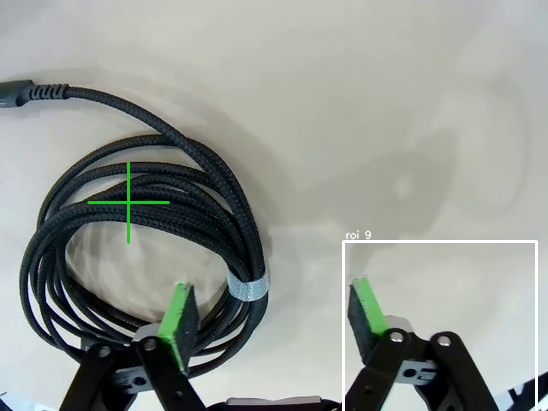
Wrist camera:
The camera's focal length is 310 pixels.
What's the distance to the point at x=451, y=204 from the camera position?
~14.2 centimetres
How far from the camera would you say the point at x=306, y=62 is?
~10.7 centimetres
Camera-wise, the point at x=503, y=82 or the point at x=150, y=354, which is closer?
the point at x=150, y=354
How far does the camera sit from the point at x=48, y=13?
~8.5 centimetres
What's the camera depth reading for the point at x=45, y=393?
~23.8 centimetres
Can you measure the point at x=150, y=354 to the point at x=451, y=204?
~15.2 centimetres
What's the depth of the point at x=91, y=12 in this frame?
~8.9 centimetres
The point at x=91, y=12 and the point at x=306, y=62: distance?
~8.9 centimetres
